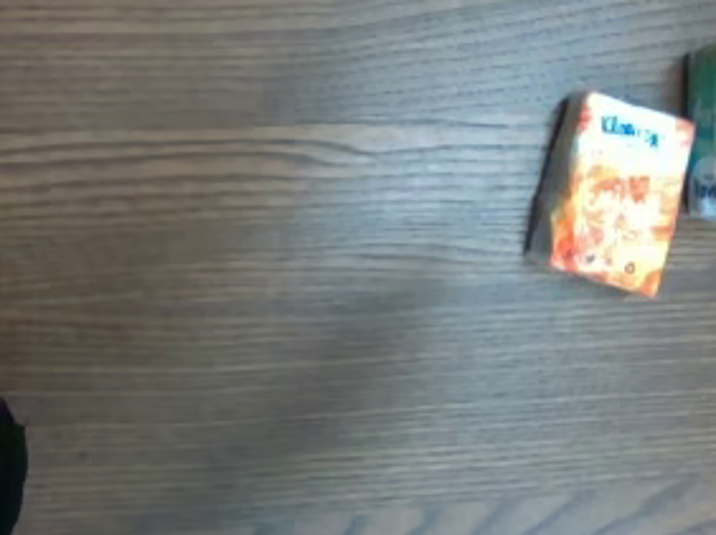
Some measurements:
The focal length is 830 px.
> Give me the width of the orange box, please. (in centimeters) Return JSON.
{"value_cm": 5.5}
